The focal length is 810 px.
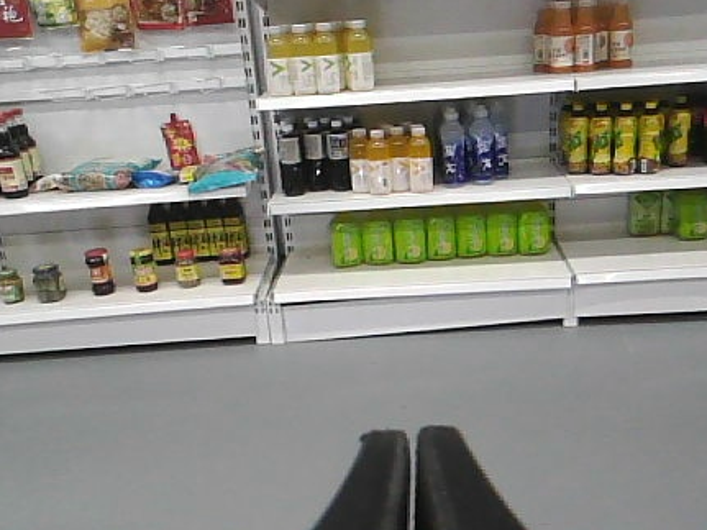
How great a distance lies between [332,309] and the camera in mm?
2403

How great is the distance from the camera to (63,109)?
103.85 inches

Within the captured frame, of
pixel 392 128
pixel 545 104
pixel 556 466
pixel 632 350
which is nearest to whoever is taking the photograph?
pixel 556 466

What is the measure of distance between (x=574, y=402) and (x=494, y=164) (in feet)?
2.556

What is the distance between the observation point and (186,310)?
2424 millimetres

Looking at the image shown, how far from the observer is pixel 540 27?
2.361 m

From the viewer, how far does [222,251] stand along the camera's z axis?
2.515 metres

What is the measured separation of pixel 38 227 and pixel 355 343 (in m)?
1.136

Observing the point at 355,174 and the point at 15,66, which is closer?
the point at 355,174

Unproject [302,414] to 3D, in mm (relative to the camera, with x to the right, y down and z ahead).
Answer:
(-128, 378, 2052)

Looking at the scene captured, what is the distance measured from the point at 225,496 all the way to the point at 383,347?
2.484 ft

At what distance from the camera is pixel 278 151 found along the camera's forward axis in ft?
8.537

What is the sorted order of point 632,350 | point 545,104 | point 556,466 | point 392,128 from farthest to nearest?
point 545,104 > point 392,128 > point 632,350 > point 556,466

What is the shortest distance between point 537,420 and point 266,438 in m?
0.650

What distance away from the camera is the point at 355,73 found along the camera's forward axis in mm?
2250

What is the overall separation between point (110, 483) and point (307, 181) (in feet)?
3.420

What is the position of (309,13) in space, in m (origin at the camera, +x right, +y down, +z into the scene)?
(-0.132, -0.758, 2.485)

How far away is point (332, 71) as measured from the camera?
2245 mm

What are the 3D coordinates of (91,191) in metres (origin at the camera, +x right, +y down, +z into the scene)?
(-0.770, -0.217, 2.458)

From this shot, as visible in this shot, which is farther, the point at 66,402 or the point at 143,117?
the point at 143,117

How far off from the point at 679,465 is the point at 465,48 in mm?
1407

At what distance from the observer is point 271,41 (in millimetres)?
2240

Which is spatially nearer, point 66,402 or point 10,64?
point 66,402
